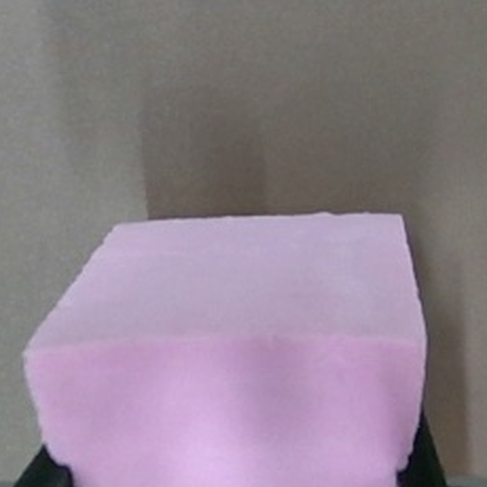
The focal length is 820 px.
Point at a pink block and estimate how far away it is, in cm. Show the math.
Position in the image: (225, 373)
Opposite edges: (41, 426), (413, 426)
Size in the image = 413 - 41 = 372 px
True size ≈ 5.7 cm
Distance from the camera = focal length · true size / size in the image = 820 · 5.7 / 372 = 12.6 cm
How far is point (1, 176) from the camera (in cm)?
19.5
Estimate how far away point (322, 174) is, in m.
0.198
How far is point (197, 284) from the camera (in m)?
0.141
